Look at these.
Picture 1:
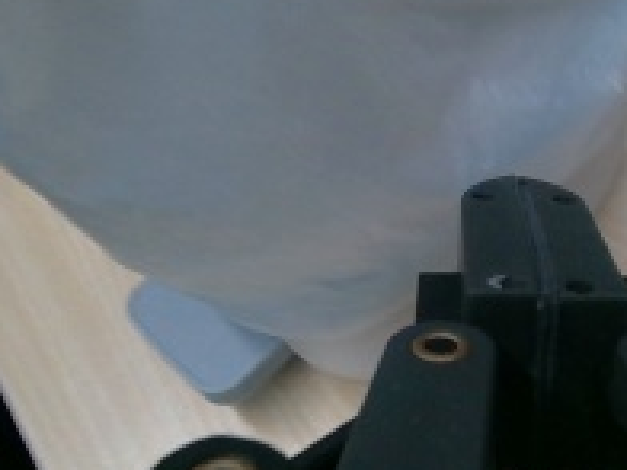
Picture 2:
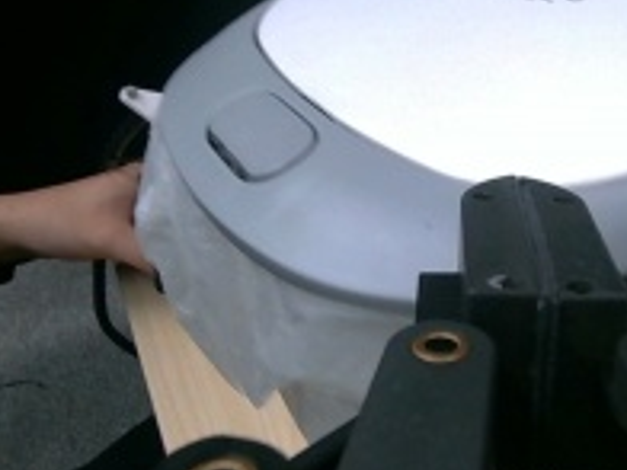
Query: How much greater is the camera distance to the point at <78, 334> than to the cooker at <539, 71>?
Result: Approx. 1.432 m.
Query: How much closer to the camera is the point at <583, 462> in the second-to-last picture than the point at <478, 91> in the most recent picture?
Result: 0.087 m.
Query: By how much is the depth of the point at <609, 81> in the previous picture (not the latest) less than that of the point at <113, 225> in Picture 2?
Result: 0.345 m.
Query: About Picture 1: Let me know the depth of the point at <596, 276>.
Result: Approx. 0.079 m.
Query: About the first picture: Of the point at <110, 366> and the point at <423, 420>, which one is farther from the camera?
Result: The point at <110, 366>.
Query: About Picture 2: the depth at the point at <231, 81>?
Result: Approx. 0.206 m.
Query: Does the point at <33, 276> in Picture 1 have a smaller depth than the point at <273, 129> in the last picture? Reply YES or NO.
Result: NO.
